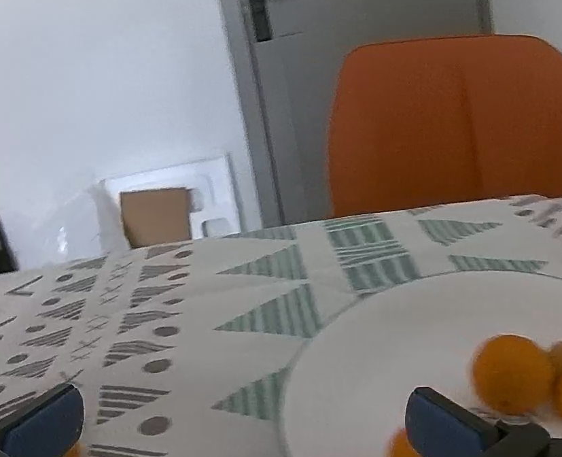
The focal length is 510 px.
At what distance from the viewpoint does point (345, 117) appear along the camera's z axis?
684 millimetres

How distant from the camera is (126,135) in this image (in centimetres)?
166.7

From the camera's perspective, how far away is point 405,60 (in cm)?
72.4

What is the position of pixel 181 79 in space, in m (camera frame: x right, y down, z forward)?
(-0.319, -0.492, 1.604)

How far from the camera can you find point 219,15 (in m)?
1.530

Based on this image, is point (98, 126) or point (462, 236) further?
point (98, 126)

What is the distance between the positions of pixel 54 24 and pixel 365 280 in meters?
1.585

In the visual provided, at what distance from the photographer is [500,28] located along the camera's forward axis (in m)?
1.480

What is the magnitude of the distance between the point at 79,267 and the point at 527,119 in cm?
65.9

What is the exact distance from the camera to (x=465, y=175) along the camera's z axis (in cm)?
73.0

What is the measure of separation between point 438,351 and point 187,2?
1.525 m

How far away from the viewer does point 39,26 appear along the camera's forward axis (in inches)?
59.54

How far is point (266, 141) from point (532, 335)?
147.0cm

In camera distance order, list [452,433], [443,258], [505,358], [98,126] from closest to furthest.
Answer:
[452,433] < [505,358] < [443,258] < [98,126]

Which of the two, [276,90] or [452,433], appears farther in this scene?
[276,90]

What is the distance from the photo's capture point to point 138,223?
5.633 ft

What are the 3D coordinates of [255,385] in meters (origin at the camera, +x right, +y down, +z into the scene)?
(-0.014, 0.091, 0.288)
